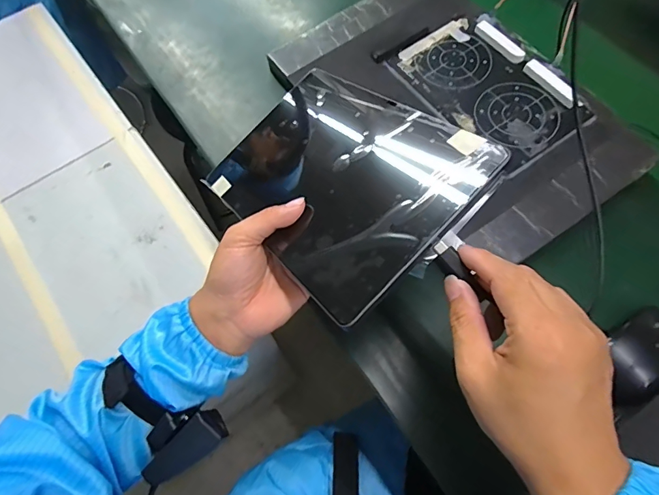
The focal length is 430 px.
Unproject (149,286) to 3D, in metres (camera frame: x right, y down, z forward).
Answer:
(-0.240, 0.052, 0.575)

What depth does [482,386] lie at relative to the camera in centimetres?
25.0

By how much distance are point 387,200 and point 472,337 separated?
4.50 inches

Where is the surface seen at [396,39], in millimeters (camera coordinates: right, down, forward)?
(82, -256, 531)

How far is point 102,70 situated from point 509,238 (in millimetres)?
1233

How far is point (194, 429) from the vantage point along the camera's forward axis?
0.358 meters

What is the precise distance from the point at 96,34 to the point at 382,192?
1165 mm

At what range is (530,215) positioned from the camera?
1.428 ft

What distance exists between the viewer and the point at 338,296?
0.300 metres

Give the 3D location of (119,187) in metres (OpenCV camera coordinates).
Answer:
(-0.311, -0.090, 0.639)

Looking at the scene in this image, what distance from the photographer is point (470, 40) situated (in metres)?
0.522

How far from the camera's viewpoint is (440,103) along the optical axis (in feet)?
1.609

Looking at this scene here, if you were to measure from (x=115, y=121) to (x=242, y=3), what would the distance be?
279mm

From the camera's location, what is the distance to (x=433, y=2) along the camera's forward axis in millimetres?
554

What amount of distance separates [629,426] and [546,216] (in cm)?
19.7

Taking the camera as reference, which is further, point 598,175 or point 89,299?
point 89,299

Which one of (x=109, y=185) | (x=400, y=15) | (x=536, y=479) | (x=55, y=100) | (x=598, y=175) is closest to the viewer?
(x=536, y=479)

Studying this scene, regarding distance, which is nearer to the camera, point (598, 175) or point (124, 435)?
point (124, 435)

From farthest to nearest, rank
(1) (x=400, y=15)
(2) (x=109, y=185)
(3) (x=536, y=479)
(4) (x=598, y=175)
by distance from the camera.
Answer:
1. (2) (x=109, y=185)
2. (1) (x=400, y=15)
3. (4) (x=598, y=175)
4. (3) (x=536, y=479)

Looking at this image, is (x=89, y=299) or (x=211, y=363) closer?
(x=211, y=363)

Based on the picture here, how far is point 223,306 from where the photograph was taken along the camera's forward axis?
13.89 inches

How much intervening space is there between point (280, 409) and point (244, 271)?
0.797 meters

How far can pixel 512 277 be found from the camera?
0.249 metres
